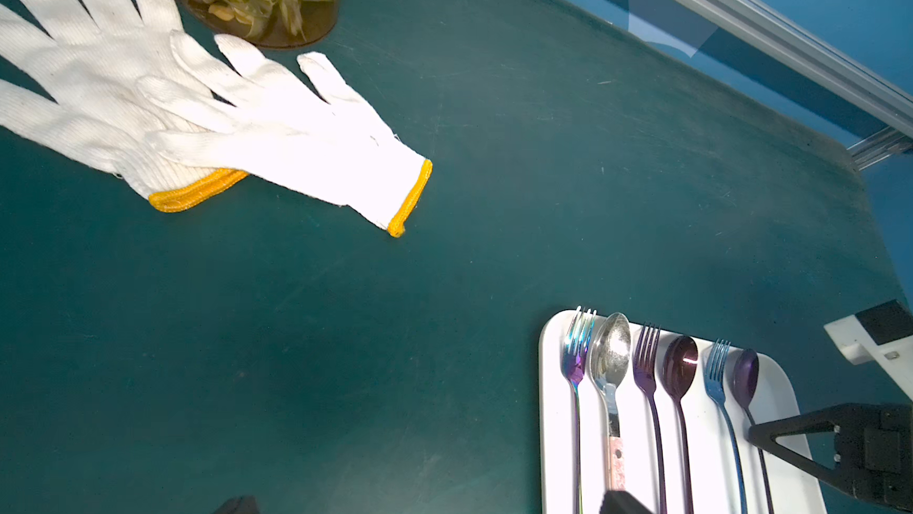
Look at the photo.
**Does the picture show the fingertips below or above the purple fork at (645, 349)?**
In the picture, the fingertips are below the purple fork at (645, 349).

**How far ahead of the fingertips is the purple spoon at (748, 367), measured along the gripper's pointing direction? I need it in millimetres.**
Still 217 mm.

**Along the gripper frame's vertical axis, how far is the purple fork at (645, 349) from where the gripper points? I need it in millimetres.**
The gripper should go 102 mm down.

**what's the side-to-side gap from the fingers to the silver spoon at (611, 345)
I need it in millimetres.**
144 mm right, more or less.

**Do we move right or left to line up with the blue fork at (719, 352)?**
Right for the blue fork at (719, 352).

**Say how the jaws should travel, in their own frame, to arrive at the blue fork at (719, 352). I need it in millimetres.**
Shift 283 mm right, 123 mm down and 220 mm forward.

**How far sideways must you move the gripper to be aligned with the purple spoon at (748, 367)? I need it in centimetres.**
31.5 cm right, approximately.

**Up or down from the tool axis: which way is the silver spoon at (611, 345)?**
Go down.

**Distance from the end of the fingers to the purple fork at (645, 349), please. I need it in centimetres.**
About 29.1 cm.

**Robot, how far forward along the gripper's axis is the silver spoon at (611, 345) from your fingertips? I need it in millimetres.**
The silver spoon at (611, 345): 172 mm.

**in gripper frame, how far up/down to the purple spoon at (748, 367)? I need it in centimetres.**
Shift 13.9 cm down.

